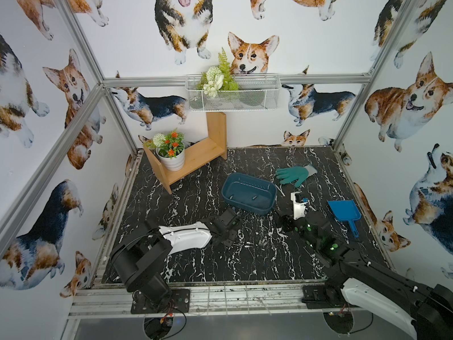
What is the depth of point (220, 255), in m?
0.853
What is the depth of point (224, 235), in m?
0.733
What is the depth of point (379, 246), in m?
0.927
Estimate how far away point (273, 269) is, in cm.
82.1
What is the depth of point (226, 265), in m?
0.834
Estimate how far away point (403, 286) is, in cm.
47.3
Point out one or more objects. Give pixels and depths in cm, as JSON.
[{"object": "teal plastic storage box", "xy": [251, 194], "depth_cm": 104.9}, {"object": "white pot with flowers", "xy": [170, 148], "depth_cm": 94.4}, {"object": "wooden shelf", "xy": [198, 155], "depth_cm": 113.8}, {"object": "green work glove", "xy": [286, 175], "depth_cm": 109.8}, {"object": "blue plastic dustpan", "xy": [344, 210], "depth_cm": 97.8}]
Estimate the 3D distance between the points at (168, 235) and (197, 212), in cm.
48.1
